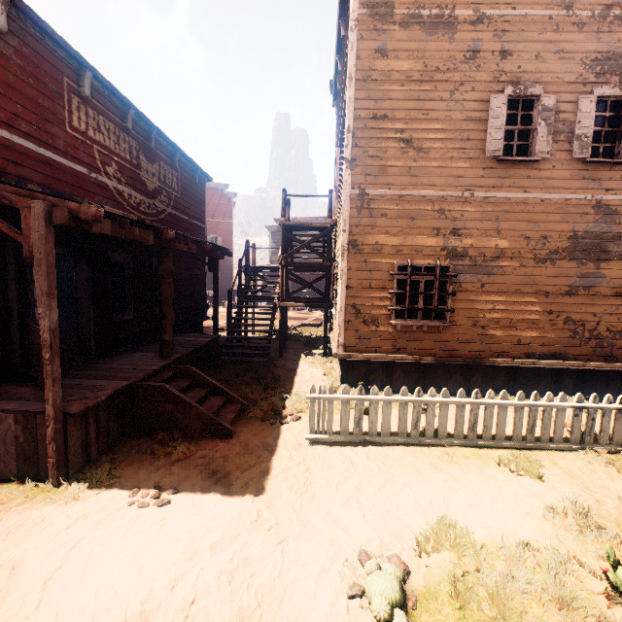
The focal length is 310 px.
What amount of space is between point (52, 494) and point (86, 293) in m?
4.27

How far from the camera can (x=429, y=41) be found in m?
7.18

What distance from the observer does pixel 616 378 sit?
311 inches

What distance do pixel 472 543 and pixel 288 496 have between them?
2163mm

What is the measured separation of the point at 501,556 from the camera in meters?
3.22

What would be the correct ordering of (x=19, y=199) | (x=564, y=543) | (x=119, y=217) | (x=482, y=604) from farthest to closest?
(x=119, y=217) > (x=19, y=199) > (x=564, y=543) > (x=482, y=604)

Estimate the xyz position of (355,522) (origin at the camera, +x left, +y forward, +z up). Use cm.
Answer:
(-52, 363, -247)

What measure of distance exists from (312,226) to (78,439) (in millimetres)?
8753

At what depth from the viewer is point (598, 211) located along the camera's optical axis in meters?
7.41

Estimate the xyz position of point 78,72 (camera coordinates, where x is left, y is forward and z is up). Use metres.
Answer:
(4.83, 6.45, 4.95)

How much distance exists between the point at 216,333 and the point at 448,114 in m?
8.77

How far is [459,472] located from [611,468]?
2509 mm

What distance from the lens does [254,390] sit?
25.2ft

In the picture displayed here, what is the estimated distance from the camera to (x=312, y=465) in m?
4.80

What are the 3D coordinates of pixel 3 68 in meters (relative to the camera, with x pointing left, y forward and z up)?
(4.92, 4.98, 3.88)

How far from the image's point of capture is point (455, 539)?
3318 mm

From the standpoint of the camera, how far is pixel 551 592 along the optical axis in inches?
108

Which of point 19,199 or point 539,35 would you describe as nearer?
point 19,199

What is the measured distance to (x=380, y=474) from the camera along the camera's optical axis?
15.2 feet

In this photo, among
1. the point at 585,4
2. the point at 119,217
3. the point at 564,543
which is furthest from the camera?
the point at 585,4

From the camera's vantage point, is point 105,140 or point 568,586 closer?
point 568,586

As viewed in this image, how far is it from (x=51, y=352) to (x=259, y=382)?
191 inches

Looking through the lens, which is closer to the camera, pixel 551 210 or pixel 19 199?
pixel 19 199
